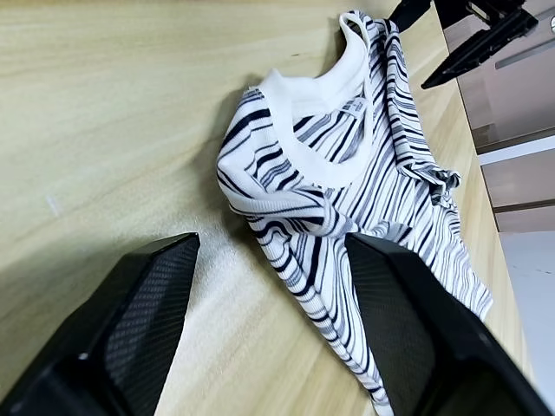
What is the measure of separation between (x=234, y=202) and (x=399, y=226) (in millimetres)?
166

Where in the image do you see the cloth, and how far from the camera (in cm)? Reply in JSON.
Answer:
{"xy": [295, 198], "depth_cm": 10.5}

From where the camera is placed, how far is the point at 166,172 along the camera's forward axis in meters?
0.098

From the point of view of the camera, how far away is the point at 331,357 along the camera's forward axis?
0.478 ft

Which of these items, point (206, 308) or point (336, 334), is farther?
point (336, 334)

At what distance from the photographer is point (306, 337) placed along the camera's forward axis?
0.439 feet

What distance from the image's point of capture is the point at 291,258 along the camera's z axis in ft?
0.402

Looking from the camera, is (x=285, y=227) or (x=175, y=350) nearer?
(x=175, y=350)

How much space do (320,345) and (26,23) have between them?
6.60 inches

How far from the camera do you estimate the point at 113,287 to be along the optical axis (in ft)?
0.204

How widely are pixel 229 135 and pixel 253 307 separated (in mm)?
75

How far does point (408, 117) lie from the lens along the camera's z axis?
0.816 ft

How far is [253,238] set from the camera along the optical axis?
12.0 cm

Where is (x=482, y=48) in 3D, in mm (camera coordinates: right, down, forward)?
(179, -152, 226)

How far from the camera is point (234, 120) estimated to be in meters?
0.114

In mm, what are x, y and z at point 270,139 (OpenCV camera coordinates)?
(-3, -40, 126)

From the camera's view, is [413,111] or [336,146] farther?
[413,111]

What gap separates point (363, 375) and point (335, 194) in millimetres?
109
